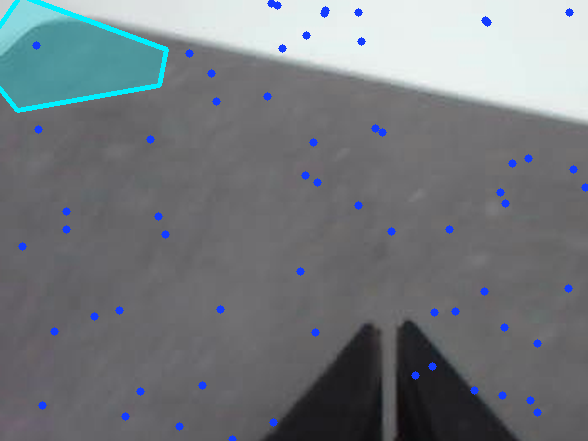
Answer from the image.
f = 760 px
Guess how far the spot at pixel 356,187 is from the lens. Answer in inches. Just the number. 24.4
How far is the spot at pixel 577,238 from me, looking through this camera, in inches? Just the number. 23.9
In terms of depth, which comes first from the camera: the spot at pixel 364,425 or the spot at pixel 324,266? spot at pixel 364,425
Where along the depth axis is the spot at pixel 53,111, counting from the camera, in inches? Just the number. 25.2
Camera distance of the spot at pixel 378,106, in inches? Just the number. 28.9
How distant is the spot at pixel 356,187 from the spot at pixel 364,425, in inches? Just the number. 20.7
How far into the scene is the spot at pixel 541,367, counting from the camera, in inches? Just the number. 19.2
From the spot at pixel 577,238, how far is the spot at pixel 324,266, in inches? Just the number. 8.8
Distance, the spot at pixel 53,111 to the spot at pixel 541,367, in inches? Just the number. 16.7
